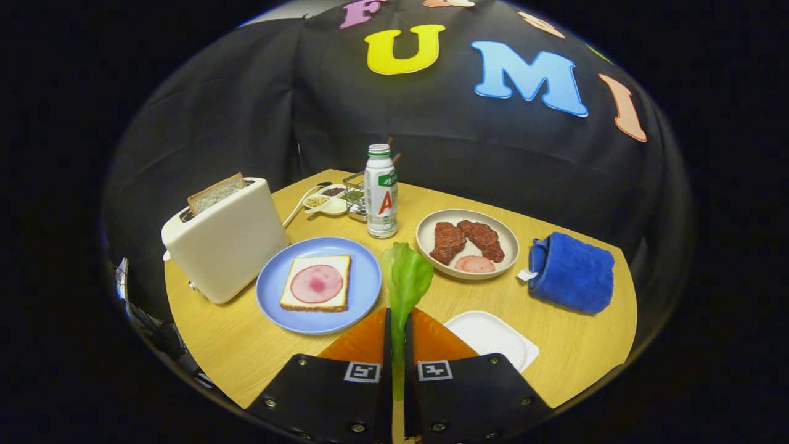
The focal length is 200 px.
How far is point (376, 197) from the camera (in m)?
0.36
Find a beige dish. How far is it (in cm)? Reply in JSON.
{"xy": [425, 238], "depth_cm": 39.7}
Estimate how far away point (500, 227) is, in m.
0.40
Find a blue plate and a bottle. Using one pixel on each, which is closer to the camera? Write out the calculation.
Blue plate: pixel (363, 290), depth ≈ 27.4 cm
Bottle: pixel (381, 191), depth ≈ 35.2 cm
Depths: 27.4 < 35.2
Answer: blue plate
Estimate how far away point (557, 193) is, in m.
0.47
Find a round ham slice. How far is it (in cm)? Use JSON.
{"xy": [317, 283], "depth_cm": 26.7}
